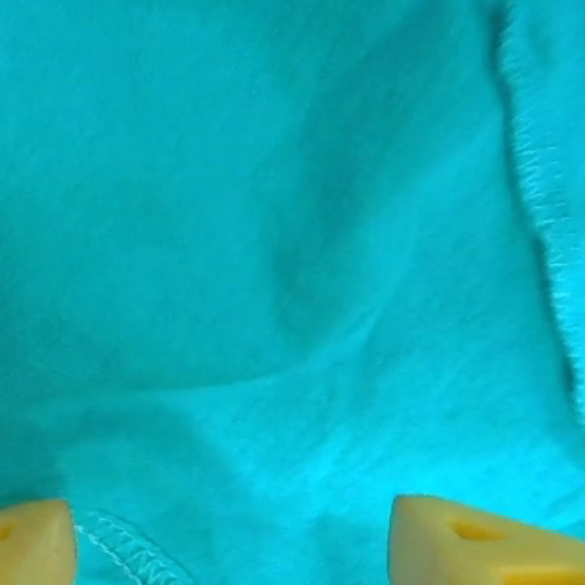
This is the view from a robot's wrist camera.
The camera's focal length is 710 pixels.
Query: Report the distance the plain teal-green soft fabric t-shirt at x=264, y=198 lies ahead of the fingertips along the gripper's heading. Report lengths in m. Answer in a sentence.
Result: Projected onto the approach axis, the distance from the fingertips to the plain teal-green soft fabric t-shirt at x=264, y=198 comes to 0.038 meters.
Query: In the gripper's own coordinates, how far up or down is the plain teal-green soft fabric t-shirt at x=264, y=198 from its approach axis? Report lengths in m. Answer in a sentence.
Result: The TCP, moving up or down in the gripper's frame to center on the plain teal-green soft fabric t-shirt at x=264, y=198, needs to go 0.034 meters up.
